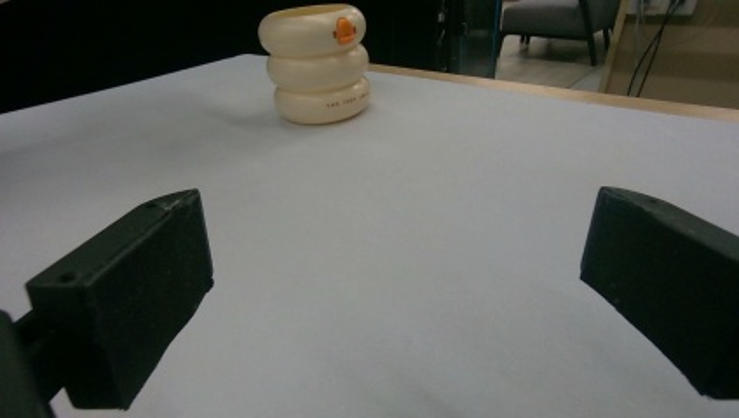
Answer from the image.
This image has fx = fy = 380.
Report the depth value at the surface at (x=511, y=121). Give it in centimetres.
35.3 centimetres, roughly.
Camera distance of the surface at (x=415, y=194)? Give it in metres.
The camera is 0.262 metres from the surface at (x=415, y=194).
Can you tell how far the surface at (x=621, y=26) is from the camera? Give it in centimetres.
It's roughly 123.4 centimetres from the lens.
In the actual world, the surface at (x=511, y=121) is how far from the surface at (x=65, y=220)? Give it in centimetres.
~37.3 centimetres
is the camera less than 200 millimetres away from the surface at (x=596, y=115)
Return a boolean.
False
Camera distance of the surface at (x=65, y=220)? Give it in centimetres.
I'd estimate 27.1 centimetres.
